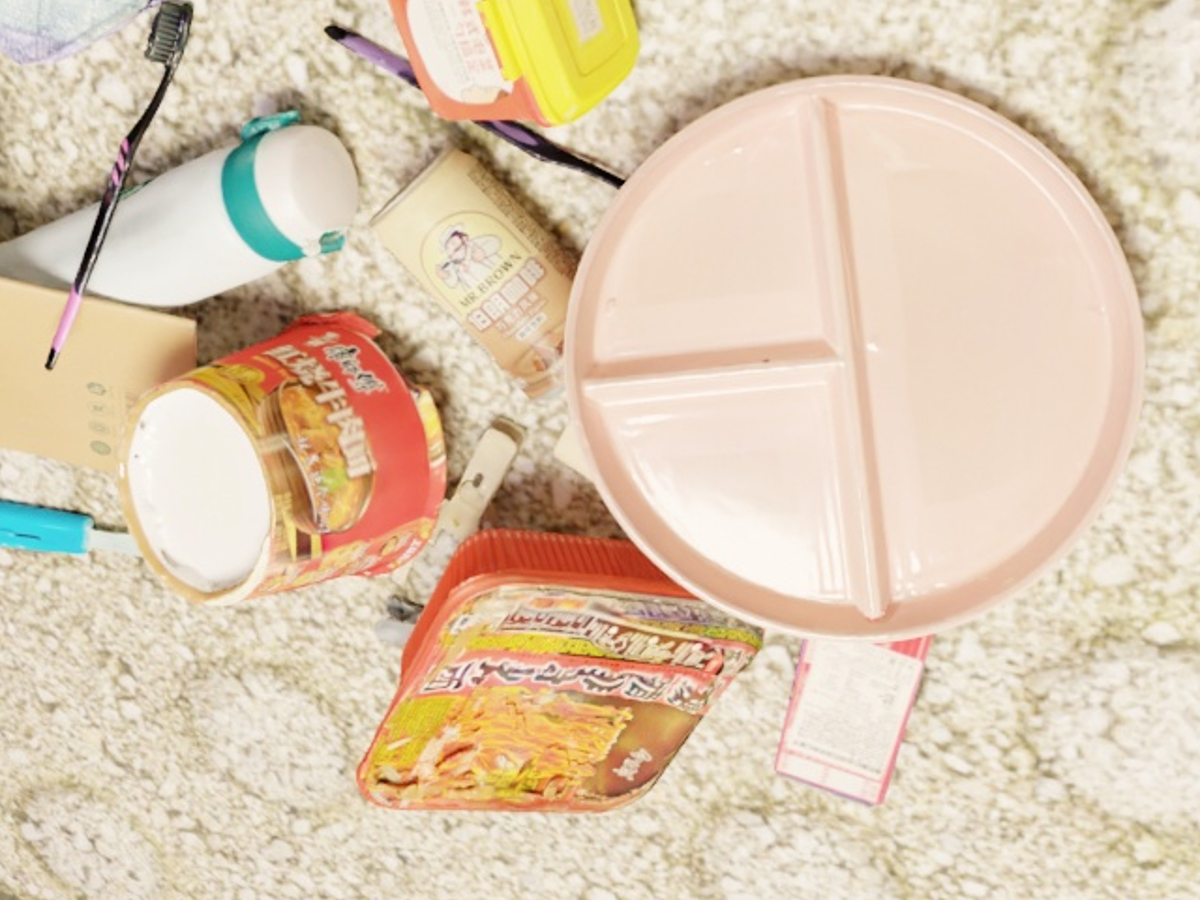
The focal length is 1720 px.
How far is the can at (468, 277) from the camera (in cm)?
78.5
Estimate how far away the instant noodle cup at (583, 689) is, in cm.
84.9
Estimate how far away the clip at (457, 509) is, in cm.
88.8
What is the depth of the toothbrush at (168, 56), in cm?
81.9
